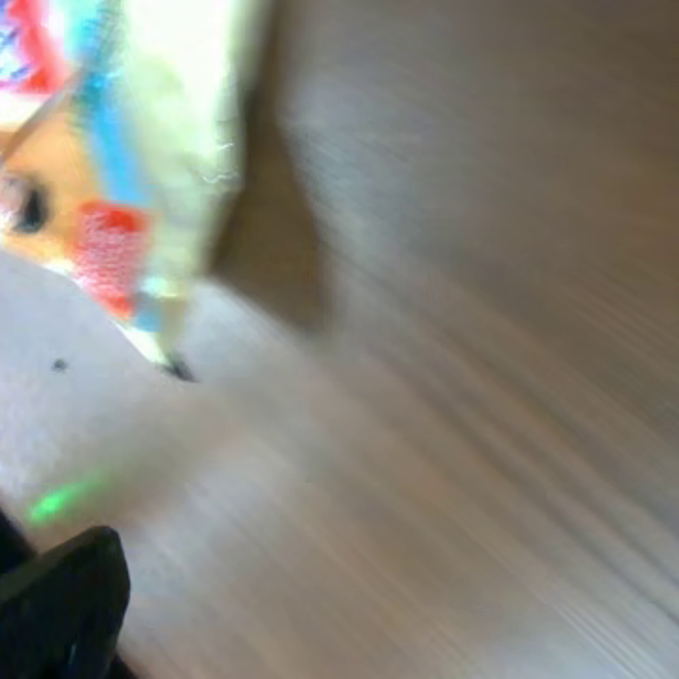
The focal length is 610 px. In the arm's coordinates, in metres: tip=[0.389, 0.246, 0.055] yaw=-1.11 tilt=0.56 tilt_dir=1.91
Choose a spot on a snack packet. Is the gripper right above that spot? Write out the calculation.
Snack packet: pixel (55, 106)
Going straight down, the gripper lands at: (561, 404)
Error right in the image ≈ -0.131 m
Error up in the image ≈ 0.066 m
Image right, in the arm's axes = (cos(yaw), sin(yaw)) = (cos(-1.11), sin(-1.11)) = (0.445, -0.896)
Image up, in the arm's axes = (-sin(yaw), cos(yaw)) = (0.896, 0.445)
Move = error right × image right + error up × image up = -0.131 × (0.445, -0.896) + 0.066 × (0.896, 0.445) = (0.001, 0.147) m
Goal = tip + move = (0.389, 0.246) + (0.001, 0.147) = (0.390, 0.393) m
Length of the move = √(0.001² + 0.147²) = 0.147 m
Lined up (within 0.02 m)? 0.147 ≥ 0.02, so no
